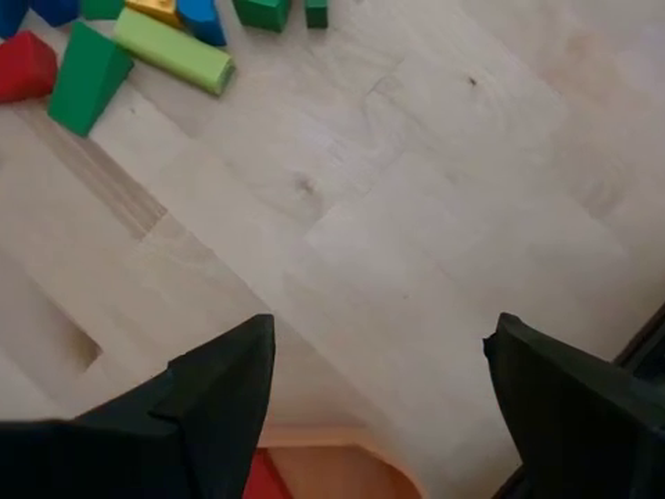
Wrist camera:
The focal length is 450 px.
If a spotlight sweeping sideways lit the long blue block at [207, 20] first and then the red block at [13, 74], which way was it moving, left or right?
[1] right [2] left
2
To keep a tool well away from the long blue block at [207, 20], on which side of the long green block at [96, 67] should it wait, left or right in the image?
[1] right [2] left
2
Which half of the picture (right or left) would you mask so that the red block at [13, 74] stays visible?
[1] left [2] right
2
